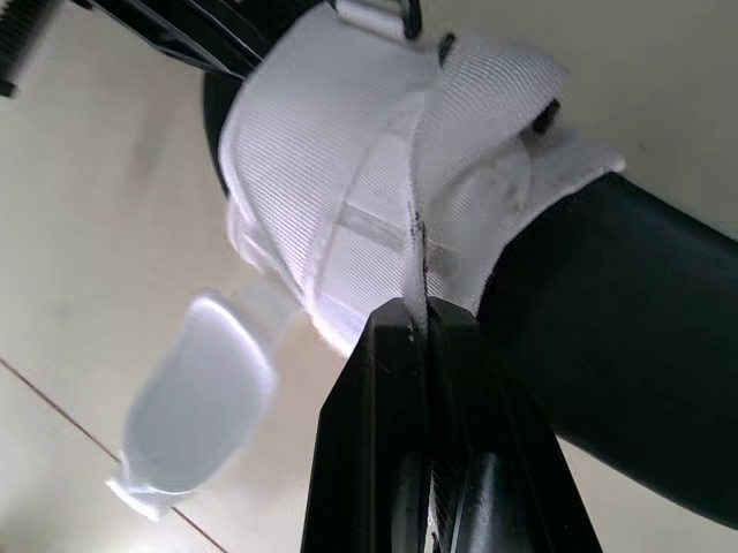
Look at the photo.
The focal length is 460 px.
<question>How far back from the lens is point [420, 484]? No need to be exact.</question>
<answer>6 centimetres or so.</answer>
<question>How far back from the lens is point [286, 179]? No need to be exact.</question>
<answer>12 centimetres or so.</answer>
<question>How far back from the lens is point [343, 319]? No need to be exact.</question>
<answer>12 centimetres or so.</answer>
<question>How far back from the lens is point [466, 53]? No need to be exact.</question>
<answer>10 centimetres or so.</answer>
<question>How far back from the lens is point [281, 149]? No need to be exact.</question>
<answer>12 centimetres or so.</answer>
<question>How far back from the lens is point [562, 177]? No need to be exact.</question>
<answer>12 centimetres or so.</answer>
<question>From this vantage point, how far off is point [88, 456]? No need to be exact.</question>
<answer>Somewhere near 26 centimetres.</answer>
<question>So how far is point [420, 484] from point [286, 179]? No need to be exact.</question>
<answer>~9 centimetres</answer>
